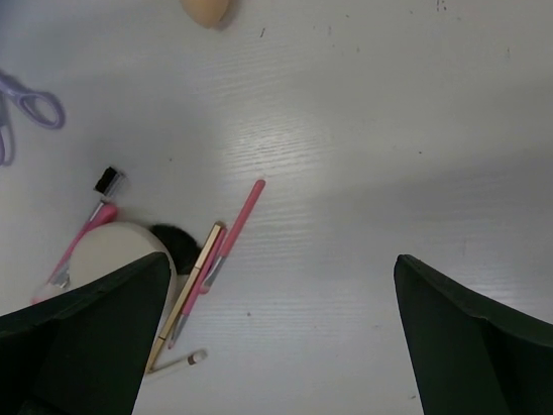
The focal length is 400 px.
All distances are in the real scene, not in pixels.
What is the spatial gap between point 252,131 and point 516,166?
0.589 feet

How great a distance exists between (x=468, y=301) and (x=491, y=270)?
0.654 ft

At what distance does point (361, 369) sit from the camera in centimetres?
30.0

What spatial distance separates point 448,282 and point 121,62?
0.944 feet

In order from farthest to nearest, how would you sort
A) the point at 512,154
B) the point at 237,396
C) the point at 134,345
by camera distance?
the point at 237,396 → the point at 512,154 → the point at 134,345

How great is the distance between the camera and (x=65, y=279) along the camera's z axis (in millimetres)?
351

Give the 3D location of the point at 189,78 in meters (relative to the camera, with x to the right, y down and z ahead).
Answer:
(-0.064, -0.095, 0.294)

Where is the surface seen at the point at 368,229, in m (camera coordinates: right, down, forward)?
(0.066, 0.016, 0.280)

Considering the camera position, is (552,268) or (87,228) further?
(87,228)

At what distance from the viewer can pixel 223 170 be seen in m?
0.300

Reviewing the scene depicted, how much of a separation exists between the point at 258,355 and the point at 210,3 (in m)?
0.260

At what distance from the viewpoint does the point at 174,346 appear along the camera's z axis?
13.31 inches

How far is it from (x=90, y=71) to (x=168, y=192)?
11.1 centimetres

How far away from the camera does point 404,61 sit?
256 mm

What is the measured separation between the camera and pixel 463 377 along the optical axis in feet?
0.278

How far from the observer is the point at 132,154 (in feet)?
1.037

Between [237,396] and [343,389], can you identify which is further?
[237,396]

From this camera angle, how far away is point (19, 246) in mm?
359

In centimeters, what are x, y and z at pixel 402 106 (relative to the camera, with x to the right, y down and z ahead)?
(8.4, -6.7, 26.1)

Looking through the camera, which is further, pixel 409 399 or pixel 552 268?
pixel 409 399

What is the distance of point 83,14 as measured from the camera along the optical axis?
30.6cm

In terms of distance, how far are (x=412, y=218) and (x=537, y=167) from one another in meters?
0.085

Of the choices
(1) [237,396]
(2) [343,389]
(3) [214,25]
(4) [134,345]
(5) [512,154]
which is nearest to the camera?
(4) [134,345]
